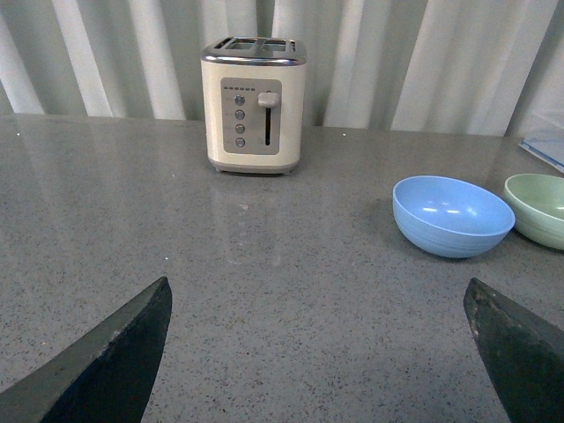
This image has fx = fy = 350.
Measured along the approach axis, the fingertips are short of the blue bowl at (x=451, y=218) by 31.1 centimetres.
Lining my fingers up with the blue bowl takes a sideways move of 21.0 centimetres right.
